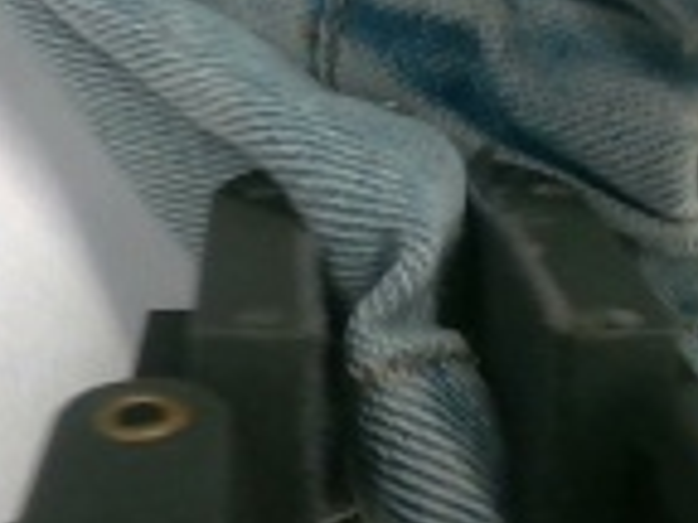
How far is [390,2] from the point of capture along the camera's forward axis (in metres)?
0.099

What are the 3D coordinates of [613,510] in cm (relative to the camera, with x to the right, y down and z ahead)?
(1.7, 1.6, 6.9)

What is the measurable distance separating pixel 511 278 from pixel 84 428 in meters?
0.031

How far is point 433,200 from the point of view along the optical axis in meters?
0.081

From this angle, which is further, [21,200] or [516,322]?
[21,200]

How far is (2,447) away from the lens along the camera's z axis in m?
0.100

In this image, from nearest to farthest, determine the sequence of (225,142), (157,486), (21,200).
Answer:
(157,486)
(225,142)
(21,200)

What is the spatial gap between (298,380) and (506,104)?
3.8 centimetres

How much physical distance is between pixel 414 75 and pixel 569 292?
0.035 meters

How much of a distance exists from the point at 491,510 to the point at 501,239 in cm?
2.0

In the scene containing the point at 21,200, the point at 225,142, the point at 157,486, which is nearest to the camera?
the point at 157,486

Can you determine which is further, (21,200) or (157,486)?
(21,200)

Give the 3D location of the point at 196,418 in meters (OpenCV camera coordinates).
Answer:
(-0.009, 0.009, 0.063)

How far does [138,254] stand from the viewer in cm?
11.2

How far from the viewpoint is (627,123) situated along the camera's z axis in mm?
87

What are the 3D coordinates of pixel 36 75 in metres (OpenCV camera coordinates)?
(-0.036, -0.021, 0.119)

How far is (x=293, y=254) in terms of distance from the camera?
0.077 meters

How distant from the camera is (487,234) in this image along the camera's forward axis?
0.081 metres

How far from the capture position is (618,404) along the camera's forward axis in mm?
67

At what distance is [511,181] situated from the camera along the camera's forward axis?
0.087 meters

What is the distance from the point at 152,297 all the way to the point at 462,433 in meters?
0.047
